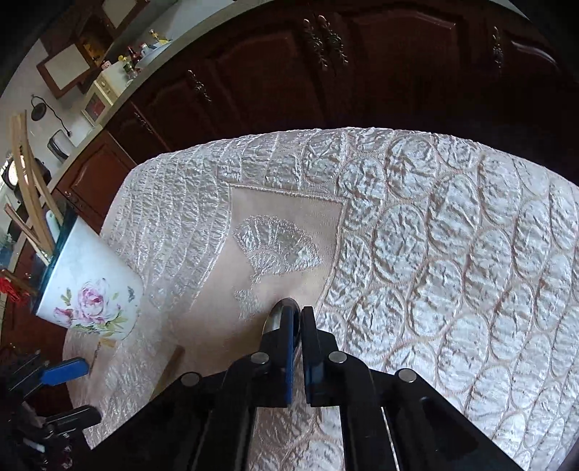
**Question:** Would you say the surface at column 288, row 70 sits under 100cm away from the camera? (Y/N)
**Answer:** Y

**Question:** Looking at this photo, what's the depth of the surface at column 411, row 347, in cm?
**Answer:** 10.0

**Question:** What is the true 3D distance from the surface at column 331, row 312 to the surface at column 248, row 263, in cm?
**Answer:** 7.3

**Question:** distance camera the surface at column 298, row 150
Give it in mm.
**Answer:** 142

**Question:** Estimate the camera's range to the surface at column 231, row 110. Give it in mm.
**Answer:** 597

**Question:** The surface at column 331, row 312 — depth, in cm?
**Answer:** 12.6

